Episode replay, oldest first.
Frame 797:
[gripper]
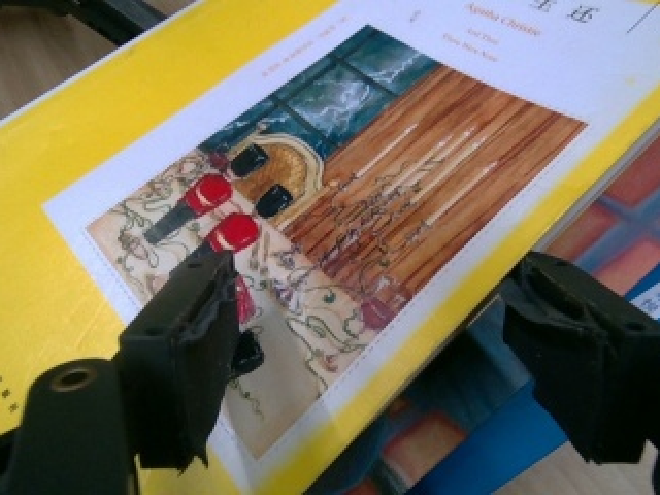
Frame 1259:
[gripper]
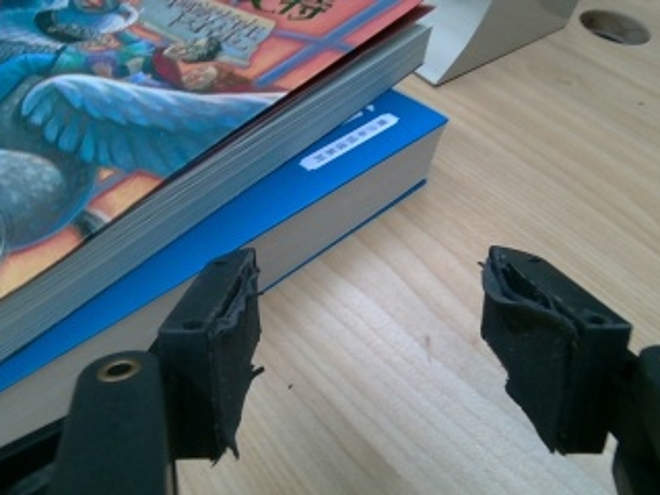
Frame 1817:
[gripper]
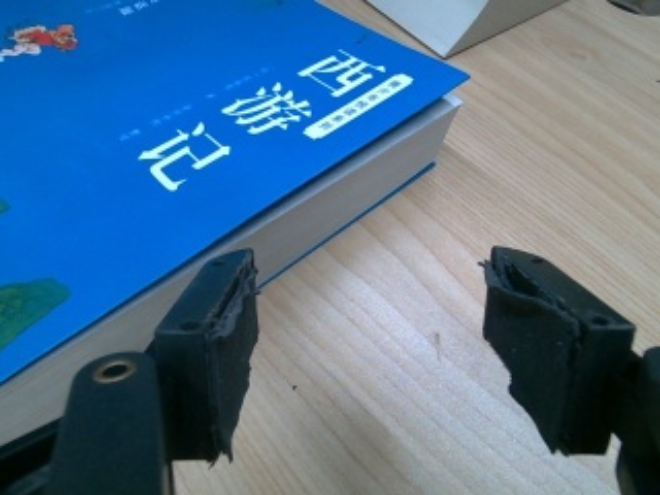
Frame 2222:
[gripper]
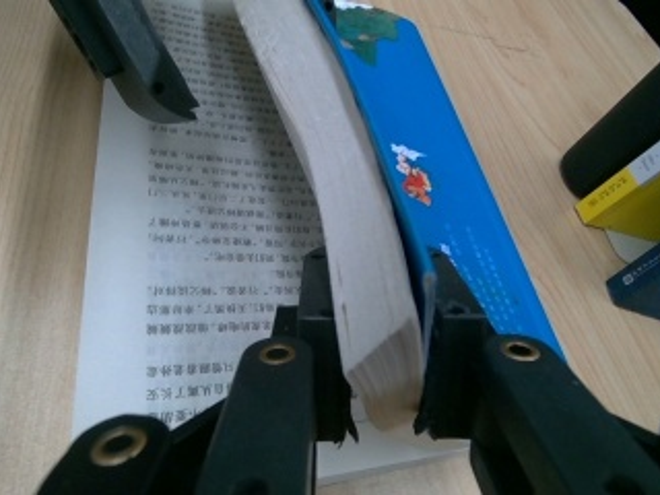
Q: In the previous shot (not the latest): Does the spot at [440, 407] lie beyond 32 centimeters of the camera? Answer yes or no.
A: no
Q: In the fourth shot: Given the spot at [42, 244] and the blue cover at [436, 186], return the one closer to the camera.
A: the spot at [42, 244]
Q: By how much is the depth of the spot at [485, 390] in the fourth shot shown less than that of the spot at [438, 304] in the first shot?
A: 3.0 centimeters
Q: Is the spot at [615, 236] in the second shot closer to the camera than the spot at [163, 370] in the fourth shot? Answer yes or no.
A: no
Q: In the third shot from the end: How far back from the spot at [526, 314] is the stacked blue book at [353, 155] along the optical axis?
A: 8.4 centimeters
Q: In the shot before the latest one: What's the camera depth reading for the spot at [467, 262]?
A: 17.1 centimeters
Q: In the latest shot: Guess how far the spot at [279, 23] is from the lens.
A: 13.5 centimeters
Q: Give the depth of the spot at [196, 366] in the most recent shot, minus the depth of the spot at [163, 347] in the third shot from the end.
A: 7.9 centimeters
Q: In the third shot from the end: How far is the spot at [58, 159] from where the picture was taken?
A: 13.0 centimeters
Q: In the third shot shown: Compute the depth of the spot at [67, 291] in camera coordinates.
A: 11.2 centimeters
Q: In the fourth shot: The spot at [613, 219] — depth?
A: 26.4 centimeters
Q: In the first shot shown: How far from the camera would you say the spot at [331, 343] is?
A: 9.9 centimeters
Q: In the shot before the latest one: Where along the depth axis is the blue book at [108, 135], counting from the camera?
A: 14.4 centimeters
